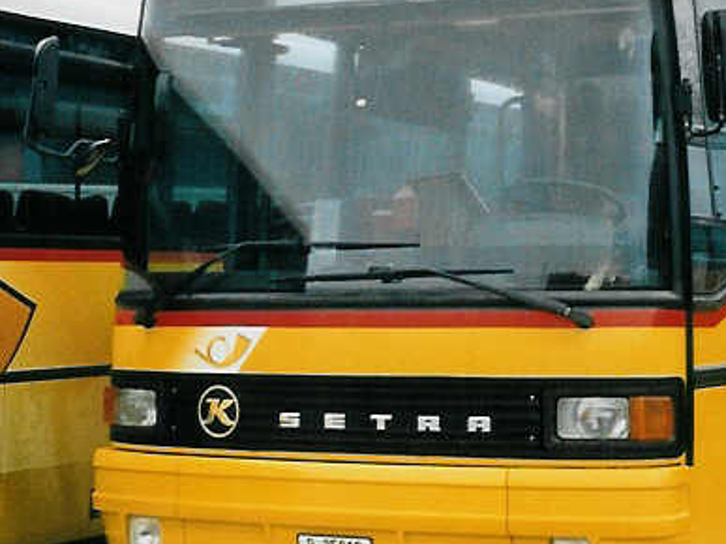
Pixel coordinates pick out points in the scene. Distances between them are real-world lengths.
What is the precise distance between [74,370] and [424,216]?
3.21m

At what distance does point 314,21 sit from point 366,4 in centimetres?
24

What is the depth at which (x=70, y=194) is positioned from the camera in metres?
9.13

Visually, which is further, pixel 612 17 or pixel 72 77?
pixel 72 77

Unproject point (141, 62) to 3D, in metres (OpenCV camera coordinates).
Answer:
(-0.93, -0.88, 7.41)

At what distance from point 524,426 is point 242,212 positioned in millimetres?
1430

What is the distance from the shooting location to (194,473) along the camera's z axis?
6.88m

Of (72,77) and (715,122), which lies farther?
(72,77)

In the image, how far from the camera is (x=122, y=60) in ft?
32.1

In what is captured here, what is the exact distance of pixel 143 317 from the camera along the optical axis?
23.3 ft

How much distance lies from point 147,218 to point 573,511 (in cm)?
226

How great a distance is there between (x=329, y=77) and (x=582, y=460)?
5.90 ft

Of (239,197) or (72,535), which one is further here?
(72,535)

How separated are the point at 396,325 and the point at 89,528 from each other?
3.44 m

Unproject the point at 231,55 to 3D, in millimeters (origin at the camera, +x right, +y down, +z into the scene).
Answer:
(-530, -877, 7128)

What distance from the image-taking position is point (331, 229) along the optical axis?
6737 mm

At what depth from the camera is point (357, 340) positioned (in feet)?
21.6

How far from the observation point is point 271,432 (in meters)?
6.77

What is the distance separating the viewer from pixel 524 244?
21.0 ft

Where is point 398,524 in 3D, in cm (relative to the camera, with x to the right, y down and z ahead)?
(13, 92, 643)

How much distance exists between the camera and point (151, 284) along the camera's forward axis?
7159 millimetres
